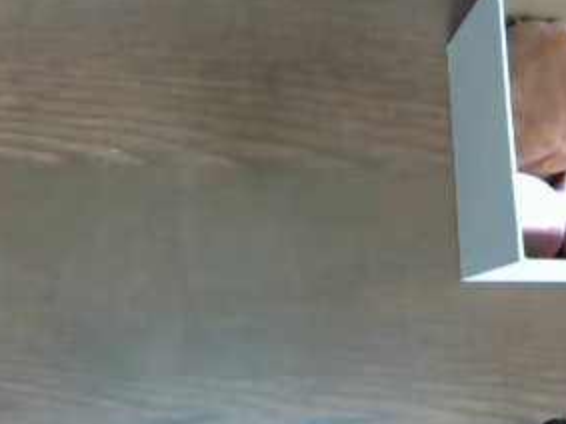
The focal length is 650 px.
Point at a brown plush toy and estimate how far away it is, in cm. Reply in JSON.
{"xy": [557, 95], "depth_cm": 41.1}
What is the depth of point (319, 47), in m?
0.51
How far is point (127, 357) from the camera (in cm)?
47.1
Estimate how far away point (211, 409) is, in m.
0.46
